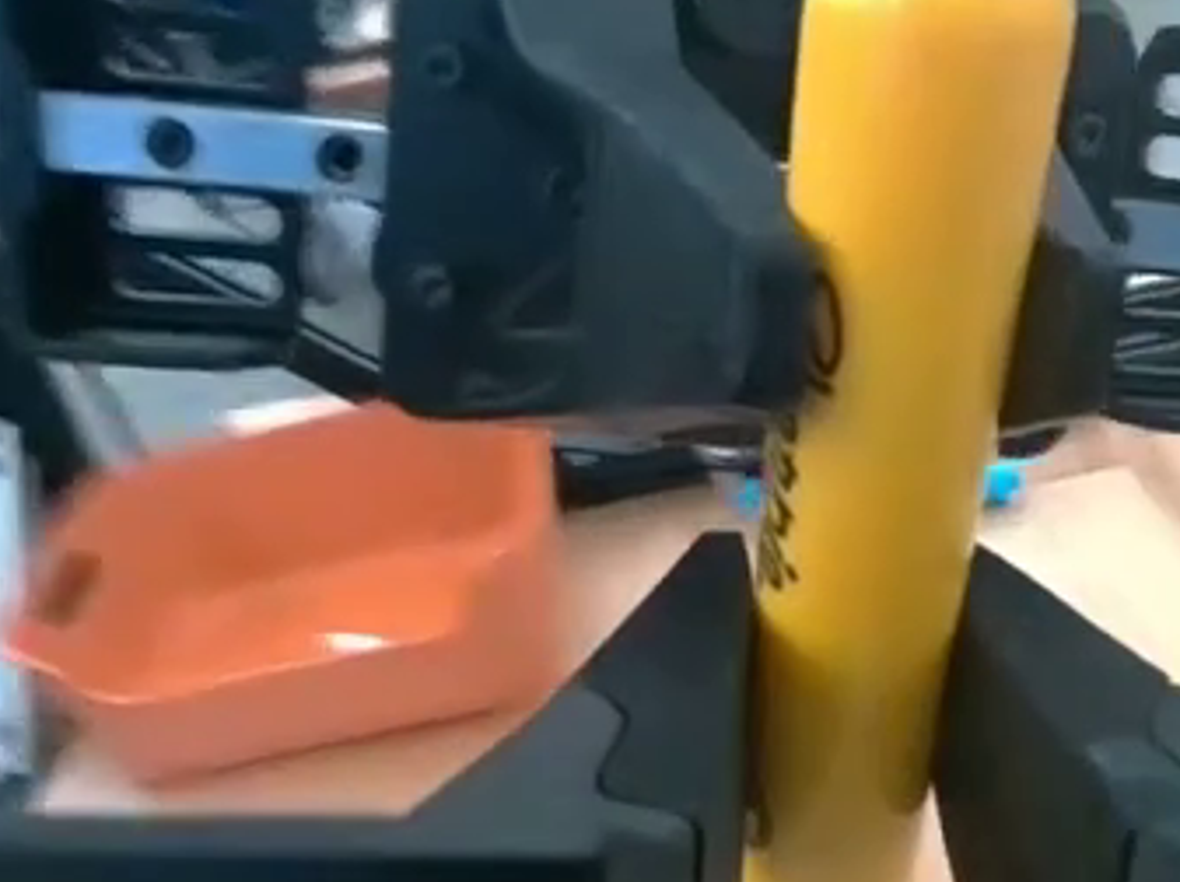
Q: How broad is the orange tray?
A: 202mm
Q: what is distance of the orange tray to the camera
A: 531mm
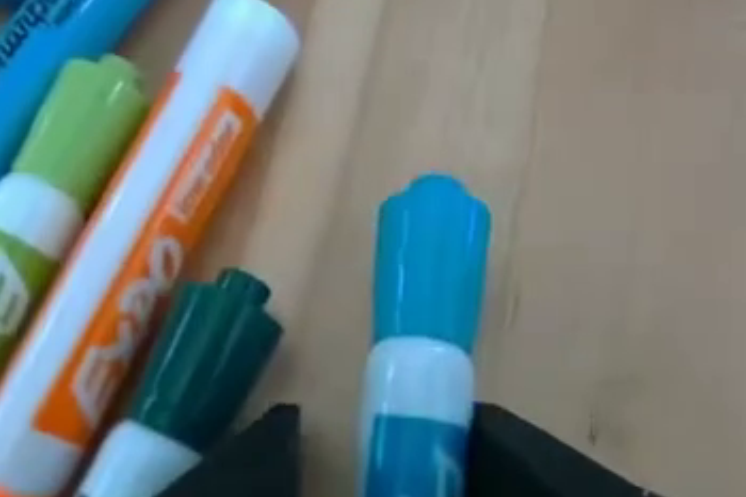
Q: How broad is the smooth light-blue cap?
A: 14mm
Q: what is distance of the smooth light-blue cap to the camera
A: 86mm
